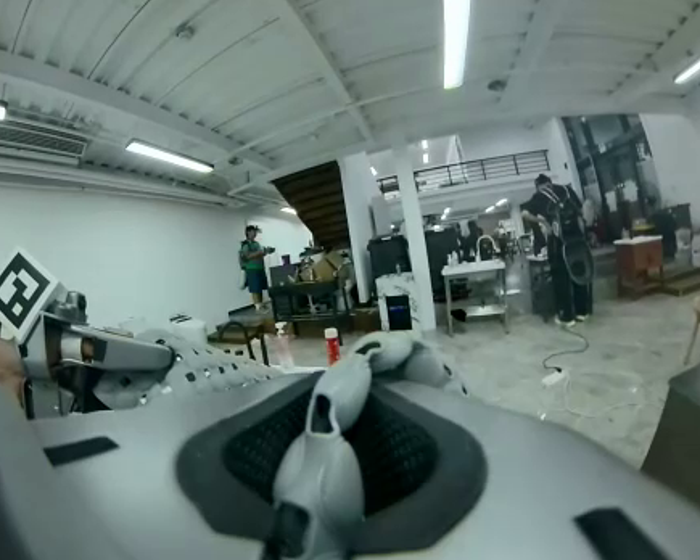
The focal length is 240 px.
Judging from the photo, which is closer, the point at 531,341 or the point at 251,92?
the point at 251,92

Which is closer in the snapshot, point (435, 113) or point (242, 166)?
point (435, 113)

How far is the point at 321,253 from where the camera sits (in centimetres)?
442.6

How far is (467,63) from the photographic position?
1.797 metres

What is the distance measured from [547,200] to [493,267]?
38.90 inches

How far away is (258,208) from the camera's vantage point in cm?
537.9

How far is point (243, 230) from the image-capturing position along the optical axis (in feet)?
16.241

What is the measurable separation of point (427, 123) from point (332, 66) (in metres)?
1.764

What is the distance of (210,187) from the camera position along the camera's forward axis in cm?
392.0

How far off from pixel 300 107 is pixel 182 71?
4.285 feet

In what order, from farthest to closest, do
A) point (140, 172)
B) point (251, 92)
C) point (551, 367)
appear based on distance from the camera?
point (140, 172) > point (251, 92) > point (551, 367)

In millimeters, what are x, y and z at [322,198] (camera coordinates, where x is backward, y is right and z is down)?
(-4301, -509, -1508)

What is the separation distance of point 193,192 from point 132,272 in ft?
5.201

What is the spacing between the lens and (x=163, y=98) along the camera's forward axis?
1.596m

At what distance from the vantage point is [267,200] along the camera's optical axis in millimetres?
4760

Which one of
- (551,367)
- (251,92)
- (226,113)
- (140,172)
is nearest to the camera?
(551,367)

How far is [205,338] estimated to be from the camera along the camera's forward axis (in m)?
3.208

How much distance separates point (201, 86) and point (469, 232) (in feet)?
14.751

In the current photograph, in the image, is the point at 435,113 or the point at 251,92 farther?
the point at 435,113

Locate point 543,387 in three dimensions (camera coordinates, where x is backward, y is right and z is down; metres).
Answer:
(-1.425, 1.379, 0.800)

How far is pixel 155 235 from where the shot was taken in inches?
121.56

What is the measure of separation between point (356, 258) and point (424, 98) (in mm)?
2379

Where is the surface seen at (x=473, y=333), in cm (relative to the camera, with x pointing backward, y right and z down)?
(-272.4, 147.9, 66.6)
